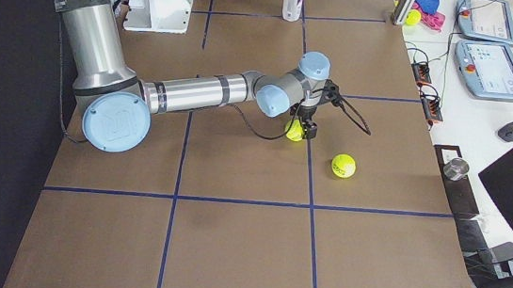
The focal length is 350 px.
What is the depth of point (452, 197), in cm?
105.3
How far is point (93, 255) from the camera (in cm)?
93.5
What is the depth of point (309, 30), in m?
1.427
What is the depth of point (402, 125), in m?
1.163
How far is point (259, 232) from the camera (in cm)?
96.7
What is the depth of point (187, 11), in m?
1.455
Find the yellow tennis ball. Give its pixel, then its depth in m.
(344, 165), 1.019 m
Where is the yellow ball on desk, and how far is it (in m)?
(413, 18), 1.549 m
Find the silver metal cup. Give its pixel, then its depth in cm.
(456, 168), 108.8 cm
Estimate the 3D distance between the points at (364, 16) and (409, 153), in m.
0.644
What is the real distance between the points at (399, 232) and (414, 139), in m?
0.315
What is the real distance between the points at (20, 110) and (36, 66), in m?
0.148
